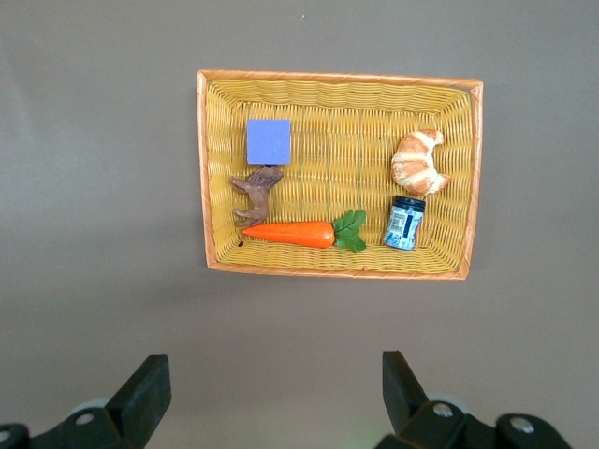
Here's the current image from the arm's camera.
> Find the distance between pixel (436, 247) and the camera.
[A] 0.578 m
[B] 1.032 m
A
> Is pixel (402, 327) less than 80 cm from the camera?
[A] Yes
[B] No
A
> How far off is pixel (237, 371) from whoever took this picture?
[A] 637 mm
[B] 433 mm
A
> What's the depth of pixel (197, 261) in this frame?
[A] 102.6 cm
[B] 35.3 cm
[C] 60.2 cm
C
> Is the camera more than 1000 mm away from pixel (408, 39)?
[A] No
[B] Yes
A
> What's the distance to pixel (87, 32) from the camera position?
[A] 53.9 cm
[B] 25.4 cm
A
